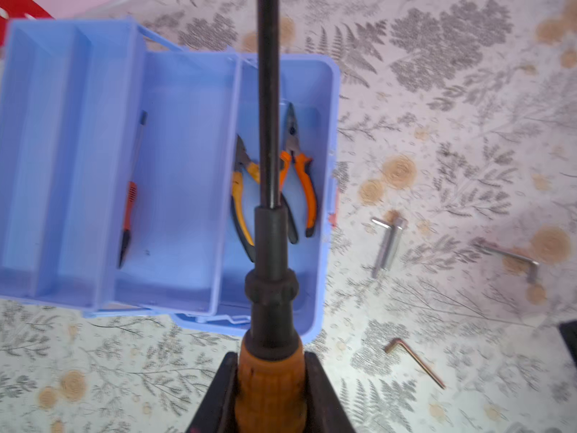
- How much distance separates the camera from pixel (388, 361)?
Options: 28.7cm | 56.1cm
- 28.7cm
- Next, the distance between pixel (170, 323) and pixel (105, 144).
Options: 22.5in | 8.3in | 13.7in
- 8.3in
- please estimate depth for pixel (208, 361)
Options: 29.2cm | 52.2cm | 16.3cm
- 29.2cm
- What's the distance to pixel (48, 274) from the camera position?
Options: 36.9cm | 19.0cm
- 19.0cm
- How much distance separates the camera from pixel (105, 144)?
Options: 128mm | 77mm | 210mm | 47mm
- 210mm
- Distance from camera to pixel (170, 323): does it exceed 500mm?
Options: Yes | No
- No
